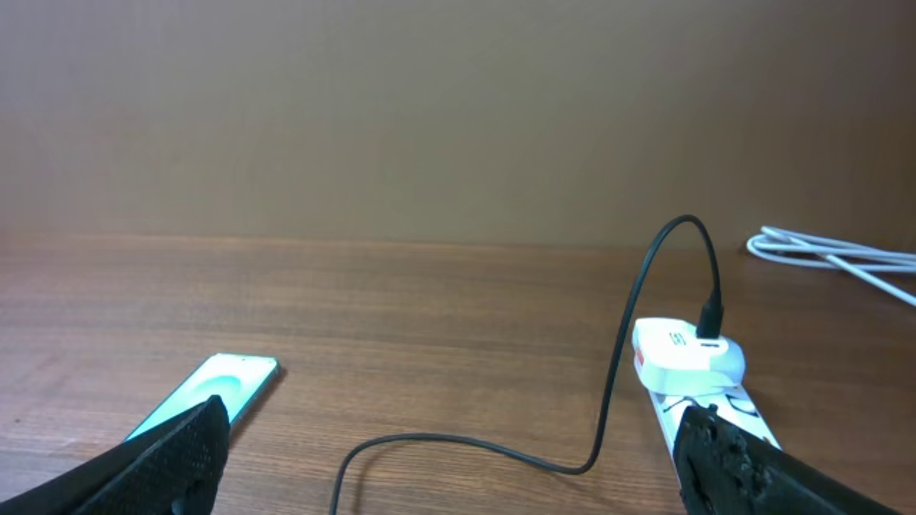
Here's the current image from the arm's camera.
How far away is the phone at (234, 376) from the hand's fingertips?
A) 345 mm
B) 584 mm
Answer: A
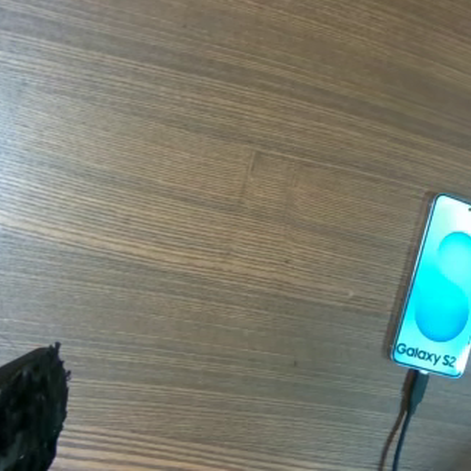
How far away is the phone from the hand's fingertips?
A) 178 mm
B) 96 mm
C) 328 mm
Answer: C
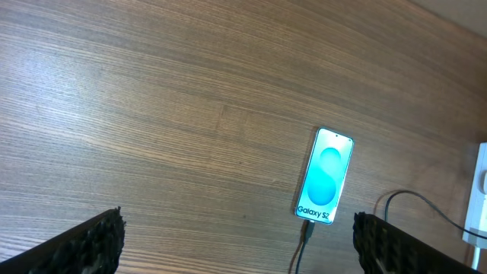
How far away is the phone from the hand's fingertips?
A) 216 mm
B) 327 mm
C) 495 mm
Answer: B
